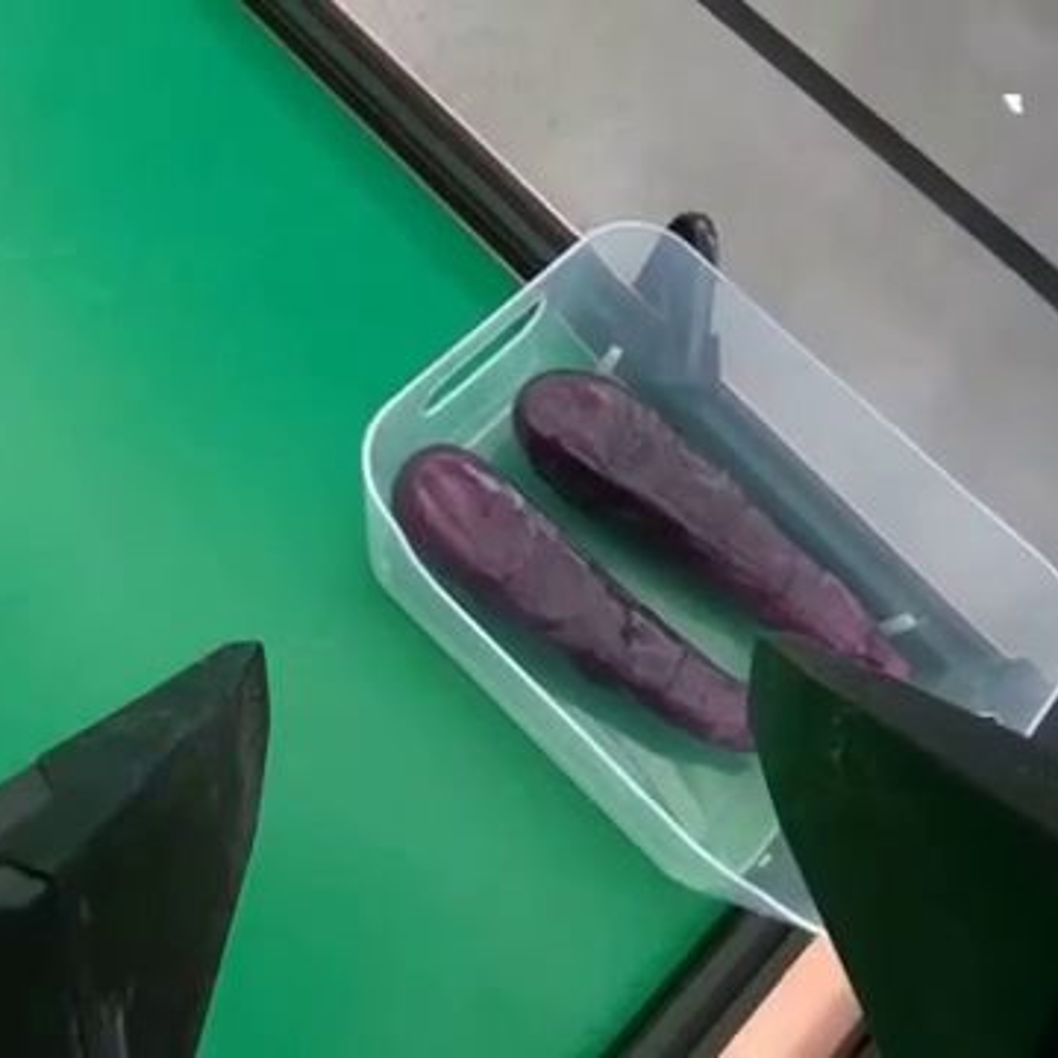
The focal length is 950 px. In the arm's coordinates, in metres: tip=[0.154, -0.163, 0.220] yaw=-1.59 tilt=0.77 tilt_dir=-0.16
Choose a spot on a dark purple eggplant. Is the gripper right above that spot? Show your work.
Dark purple eggplant: at (612, 456)
Spot straight below the gripper: (344, 848)
Error right in the picture ≈ 0.085 m
Error up in the picture ≈ 0.125 m
Picture right, in the arm's axes = (cos(yaw), sin(yaw)) = (cos(-1.59), sin(-1.59)) = (-0.019, -1.000)
Picture up, in the arm's axes = (-sin(yaw), cos(yaw)) = (1.000, -0.019)
Move = error right × picture right + error up × picture up = 0.085 × (-0.019, -1.000) + 0.125 × (1.000, -0.019) = (0.123, -0.087) m
New position = tip + move = (0.154, -0.163) + (0.123, -0.087) = (0.277, -0.250) m
Distance to move = √(0.123² + (-0.087)²) = 0.151 m
Lined up (within 0.02 m)? 0.151 ≥ 0.02, so no
